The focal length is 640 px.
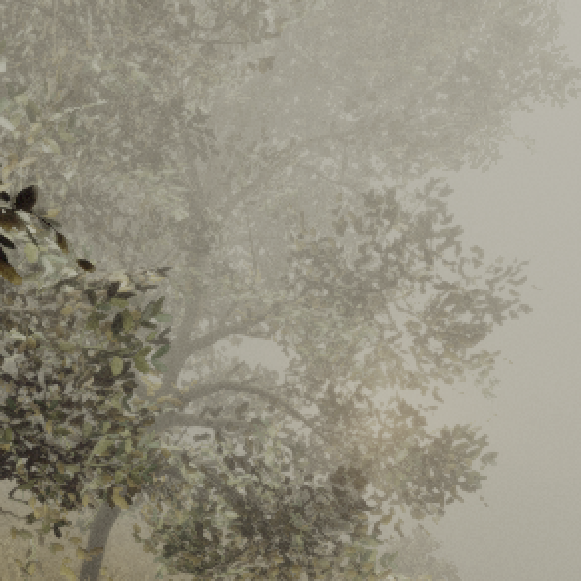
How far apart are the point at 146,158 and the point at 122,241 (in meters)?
1.47

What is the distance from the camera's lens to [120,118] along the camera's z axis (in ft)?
31.6

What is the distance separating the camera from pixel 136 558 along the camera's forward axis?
16.1 metres

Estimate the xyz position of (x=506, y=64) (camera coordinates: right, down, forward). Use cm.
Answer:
(400, -411, 1330)

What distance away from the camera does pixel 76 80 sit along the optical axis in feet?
28.0

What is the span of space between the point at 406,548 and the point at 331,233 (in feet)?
45.1

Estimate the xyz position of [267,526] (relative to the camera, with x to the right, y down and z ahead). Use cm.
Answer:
(-36, 356, 911)

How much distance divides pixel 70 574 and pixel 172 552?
2.63m

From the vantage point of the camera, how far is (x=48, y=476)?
6.79m

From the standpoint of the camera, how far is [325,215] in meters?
17.2

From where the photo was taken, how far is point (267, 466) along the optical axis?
8.52 m

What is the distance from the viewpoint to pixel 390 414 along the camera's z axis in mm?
10432

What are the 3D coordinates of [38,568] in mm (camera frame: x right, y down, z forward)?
(-2851, 3143, 6581)

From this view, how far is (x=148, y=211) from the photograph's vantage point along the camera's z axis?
424 inches

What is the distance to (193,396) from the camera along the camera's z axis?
13.1 metres

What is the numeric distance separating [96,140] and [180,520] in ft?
18.4

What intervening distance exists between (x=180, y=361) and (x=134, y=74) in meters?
6.55

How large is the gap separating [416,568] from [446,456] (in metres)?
15.4
